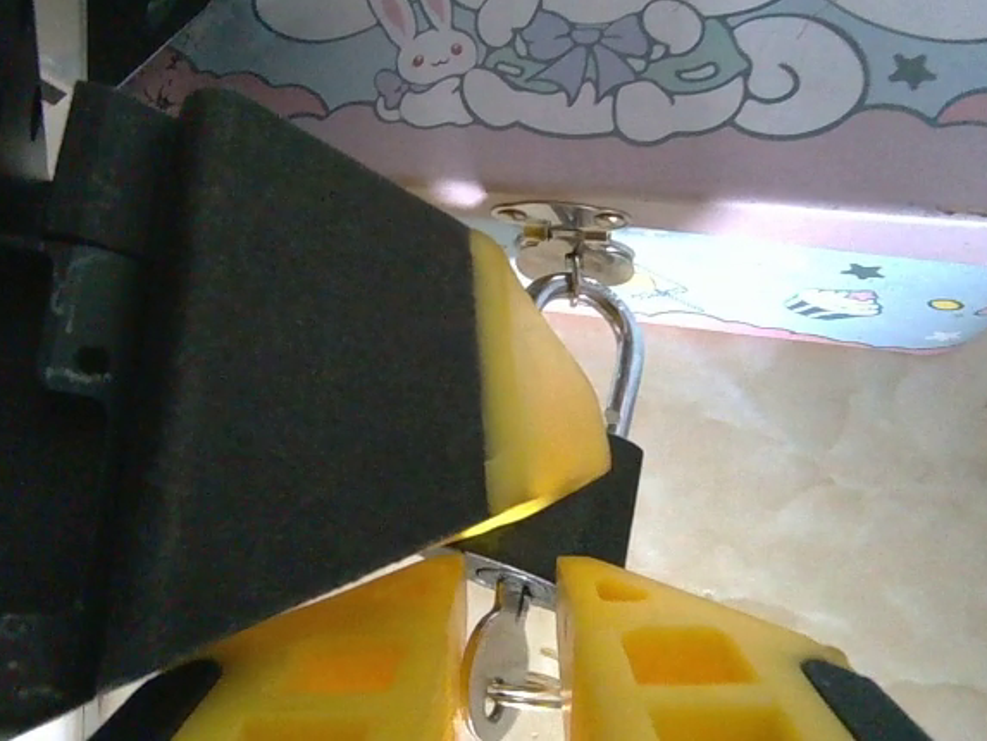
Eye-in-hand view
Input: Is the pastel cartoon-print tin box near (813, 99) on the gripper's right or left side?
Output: right
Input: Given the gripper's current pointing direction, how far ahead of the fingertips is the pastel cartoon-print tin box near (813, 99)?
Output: 31 mm
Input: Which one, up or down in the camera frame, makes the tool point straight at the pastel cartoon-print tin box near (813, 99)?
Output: up
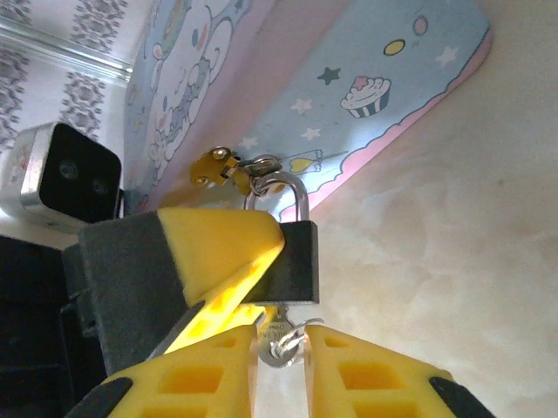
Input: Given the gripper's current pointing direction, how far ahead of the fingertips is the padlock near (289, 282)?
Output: 24 mm
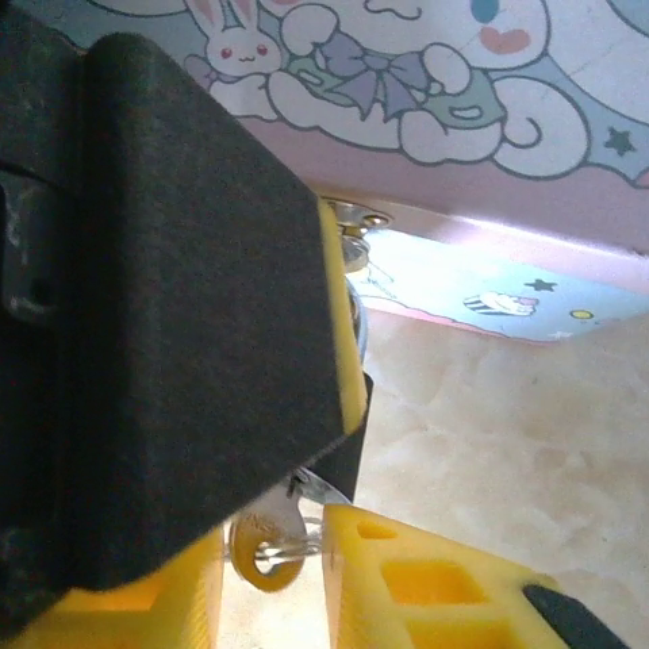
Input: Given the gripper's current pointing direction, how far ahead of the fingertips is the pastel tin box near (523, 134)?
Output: 32 mm
